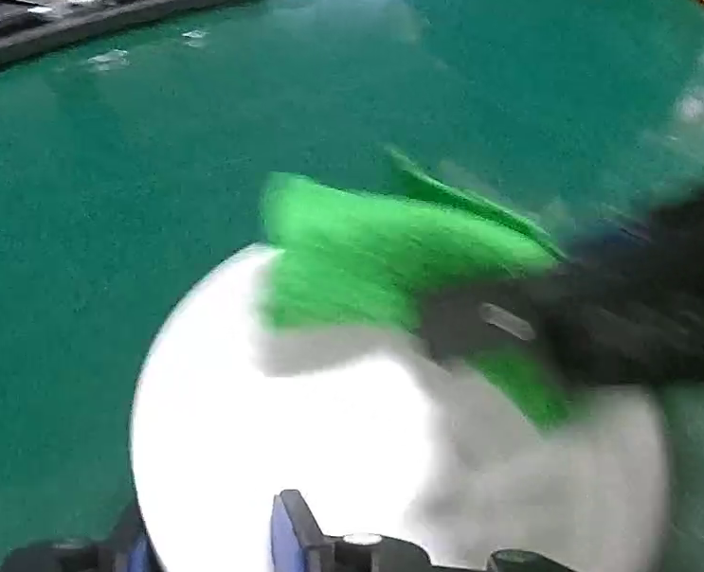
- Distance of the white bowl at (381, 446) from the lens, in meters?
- About 0.157 meters.
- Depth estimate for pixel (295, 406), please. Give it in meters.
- About 0.155 meters.
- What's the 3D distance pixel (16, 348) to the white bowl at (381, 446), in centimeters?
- About 12.3 centimeters.
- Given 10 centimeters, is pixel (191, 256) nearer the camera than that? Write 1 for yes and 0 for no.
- 0
